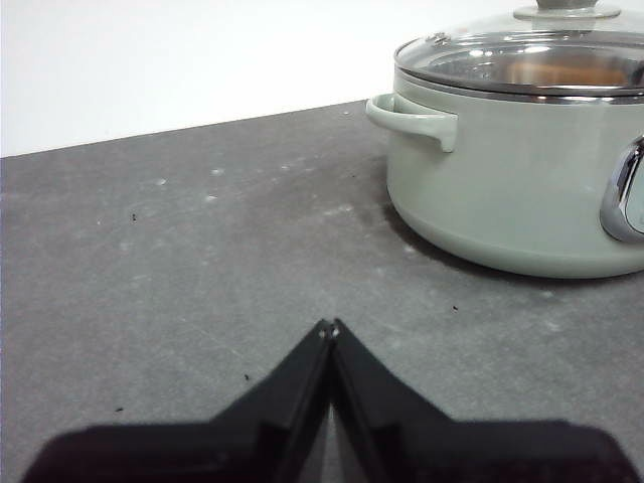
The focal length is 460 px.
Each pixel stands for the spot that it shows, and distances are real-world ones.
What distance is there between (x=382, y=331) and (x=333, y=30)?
0.578 m

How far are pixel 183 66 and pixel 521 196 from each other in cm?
56.3

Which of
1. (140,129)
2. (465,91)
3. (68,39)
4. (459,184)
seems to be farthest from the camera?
(140,129)

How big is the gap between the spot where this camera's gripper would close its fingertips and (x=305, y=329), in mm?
179

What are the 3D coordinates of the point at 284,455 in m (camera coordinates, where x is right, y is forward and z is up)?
(-0.007, 0.070, -0.032)

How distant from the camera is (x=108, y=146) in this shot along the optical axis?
2.164 feet

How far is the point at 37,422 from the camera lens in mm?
257

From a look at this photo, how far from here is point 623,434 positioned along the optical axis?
0.752 ft

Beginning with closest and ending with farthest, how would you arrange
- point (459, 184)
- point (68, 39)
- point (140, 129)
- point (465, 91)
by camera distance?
point (465, 91)
point (459, 184)
point (68, 39)
point (140, 129)

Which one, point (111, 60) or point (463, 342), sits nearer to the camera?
point (463, 342)

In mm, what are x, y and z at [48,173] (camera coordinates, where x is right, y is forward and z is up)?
(-357, 584, 87)

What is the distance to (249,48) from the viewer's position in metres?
0.695

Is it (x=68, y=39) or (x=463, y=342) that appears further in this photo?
(x=68, y=39)

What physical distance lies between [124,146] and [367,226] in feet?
1.385

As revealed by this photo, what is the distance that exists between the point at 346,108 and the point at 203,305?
50.7 cm

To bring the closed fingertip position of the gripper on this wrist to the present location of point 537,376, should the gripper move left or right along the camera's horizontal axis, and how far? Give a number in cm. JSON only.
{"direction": "right", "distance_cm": 11.9}

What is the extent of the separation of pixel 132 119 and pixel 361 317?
1.784ft

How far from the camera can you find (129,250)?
409 millimetres

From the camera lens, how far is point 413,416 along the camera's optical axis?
80 millimetres

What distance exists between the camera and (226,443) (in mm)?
54

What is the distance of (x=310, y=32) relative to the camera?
714mm

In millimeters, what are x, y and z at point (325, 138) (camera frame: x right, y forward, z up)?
(-5, 631, 144)

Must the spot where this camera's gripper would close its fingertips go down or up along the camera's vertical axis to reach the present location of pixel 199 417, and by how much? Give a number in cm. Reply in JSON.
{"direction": "down", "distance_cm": 7.0}

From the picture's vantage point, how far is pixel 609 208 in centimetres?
27.2

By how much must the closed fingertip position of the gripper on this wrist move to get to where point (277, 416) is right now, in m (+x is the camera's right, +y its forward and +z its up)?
(-0.009, -0.053, -0.004)

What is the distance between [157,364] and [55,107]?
0.527m

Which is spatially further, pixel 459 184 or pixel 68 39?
pixel 68 39
